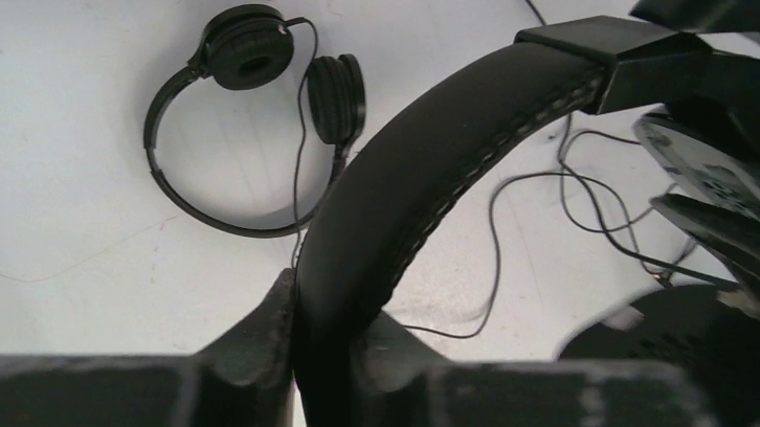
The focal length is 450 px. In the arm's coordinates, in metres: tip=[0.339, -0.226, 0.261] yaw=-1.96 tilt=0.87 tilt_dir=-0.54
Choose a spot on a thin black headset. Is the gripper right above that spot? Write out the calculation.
Thin black headset: at (242, 57)
Spot straight below the gripper: (275, 237)
Error right in the image ≈ -0.027 m
Error up in the image ≈ 0.134 m
Image right, in the arm's axes = (cos(yaw), sin(yaw)) = (cos(-1.96), sin(-1.96)) = (-0.379, -0.925)
Image up, in the arm's axes = (-sin(yaw), cos(yaw)) = (0.925, -0.379)
Move = error right * image right + error up * image up = -0.027 * (-0.379, -0.925) + 0.134 * (0.925, -0.379) = (0.134, -0.026) m
Goal = tip + move = (0.339, -0.226) + (0.134, -0.026) = (0.473, -0.252) m
Distance to move = sqrt(0.134^2 + (-0.026)^2) = 0.136 m
Lined up (within 0.02 m)? 0.136 >= 0.02, so no
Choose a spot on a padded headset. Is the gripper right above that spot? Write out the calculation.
Padded headset: at (427, 172)
Spot straight below the gripper: (275, 237)
Error right in the image ≈ 0.008 m
Error up in the image ≈ 0.029 m
Image right, in the arm's axes = (cos(yaw), sin(yaw)) = (cos(-1.96), sin(-1.96)) = (-0.379, -0.925)
Image up, in the arm's axes = (-sin(yaw), cos(yaw)) = (0.925, -0.379)
Move = error right * image right + error up * image up = 0.008 * (-0.379, -0.925) + 0.029 * (0.925, -0.379) = (0.024, -0.018) m
Goal = tip + move = (0.339, -0.226) + (0.024, -0.018) = (0.363, -0.244) m
Distance to move = sqrt(0.024^2 + (-0.018)^2) = 0.030 m
Lined up (within 0.02 m)? 0.030 >= 0.02, so no
